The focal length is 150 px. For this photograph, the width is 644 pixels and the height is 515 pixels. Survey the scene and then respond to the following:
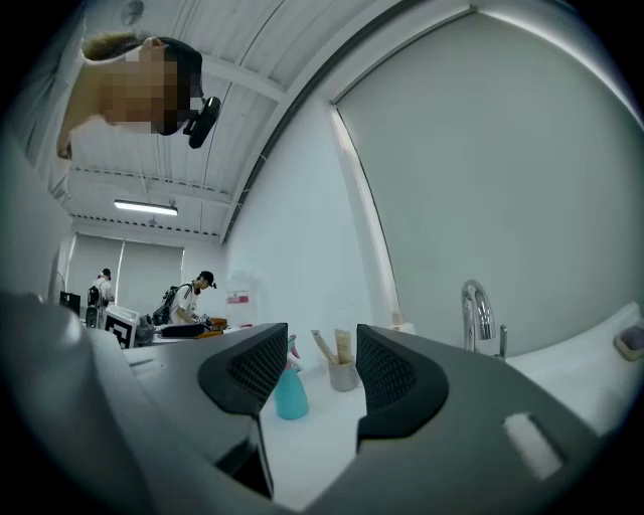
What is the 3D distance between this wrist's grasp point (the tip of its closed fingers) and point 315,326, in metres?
0.598

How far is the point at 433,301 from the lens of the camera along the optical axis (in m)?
0.454

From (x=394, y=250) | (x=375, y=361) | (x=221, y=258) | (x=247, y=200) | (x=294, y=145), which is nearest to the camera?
(x=375, y=361)

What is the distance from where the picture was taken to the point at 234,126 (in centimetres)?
123.0

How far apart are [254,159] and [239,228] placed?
110.3 cm

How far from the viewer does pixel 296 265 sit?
81.3cm

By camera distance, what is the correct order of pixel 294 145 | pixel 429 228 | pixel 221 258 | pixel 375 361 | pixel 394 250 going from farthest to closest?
pixel 221 258
pixel 294 145
pixel 394 250
pixel 429 228
pixel 375 361

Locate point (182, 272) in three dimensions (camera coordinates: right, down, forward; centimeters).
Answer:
(-339.9, 43.9, 290.9)

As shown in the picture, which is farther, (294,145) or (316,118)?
(294,145)

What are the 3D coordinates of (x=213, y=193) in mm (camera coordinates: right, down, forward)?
(-1793, -997, 2098)

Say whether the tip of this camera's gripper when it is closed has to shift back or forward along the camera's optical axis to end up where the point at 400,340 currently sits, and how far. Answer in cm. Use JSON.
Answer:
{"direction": "back", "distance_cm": 4.1}

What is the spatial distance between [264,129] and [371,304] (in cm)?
175.3

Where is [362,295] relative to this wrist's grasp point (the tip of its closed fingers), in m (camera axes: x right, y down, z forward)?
(0.138, 0.082, 0.374)

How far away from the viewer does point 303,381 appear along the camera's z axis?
17.02 inches

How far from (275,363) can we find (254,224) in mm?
1708

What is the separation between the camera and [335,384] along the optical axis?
356mm

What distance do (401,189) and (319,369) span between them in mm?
799

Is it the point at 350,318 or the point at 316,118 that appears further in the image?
the point at 316,118

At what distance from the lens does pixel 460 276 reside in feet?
1.308

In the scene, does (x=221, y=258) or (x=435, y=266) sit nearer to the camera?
(x=435, y=266)

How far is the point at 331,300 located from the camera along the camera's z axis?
23.00 inches

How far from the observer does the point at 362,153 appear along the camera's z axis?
2.423 ft

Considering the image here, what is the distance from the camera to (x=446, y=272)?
0.434 meters

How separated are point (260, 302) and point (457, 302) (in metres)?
1.285

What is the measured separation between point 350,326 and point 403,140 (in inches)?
32.93

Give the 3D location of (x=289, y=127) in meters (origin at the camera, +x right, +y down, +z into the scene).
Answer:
(-0.330, -1.255, 1.229)

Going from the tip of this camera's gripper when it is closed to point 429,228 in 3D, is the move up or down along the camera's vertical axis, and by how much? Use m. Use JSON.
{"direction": "up", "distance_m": 0.146}
